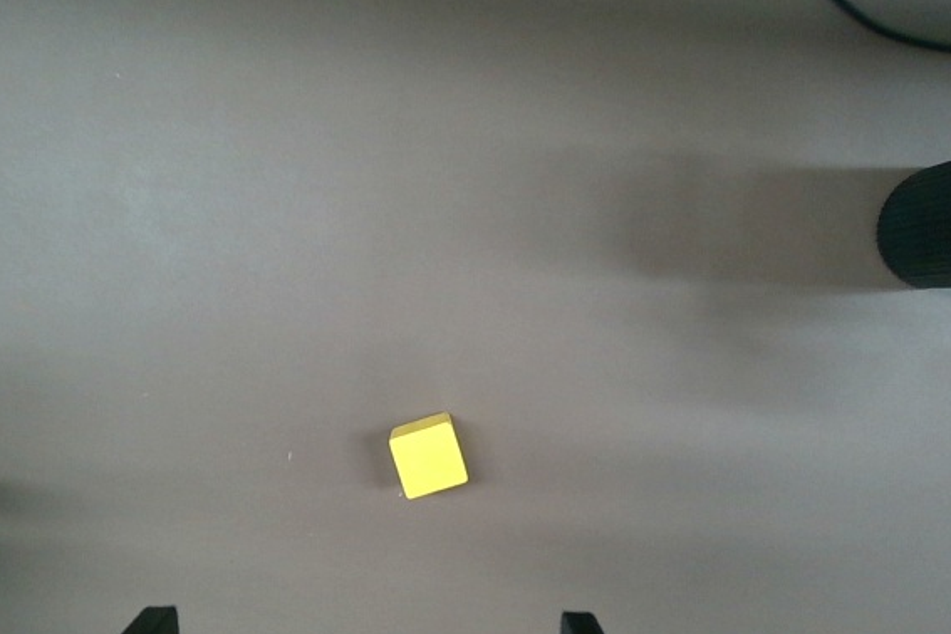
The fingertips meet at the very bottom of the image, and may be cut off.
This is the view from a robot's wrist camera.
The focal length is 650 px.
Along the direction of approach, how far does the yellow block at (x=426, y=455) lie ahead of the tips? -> 32.7 cm
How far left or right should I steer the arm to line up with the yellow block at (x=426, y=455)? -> 2.0 cm to the right
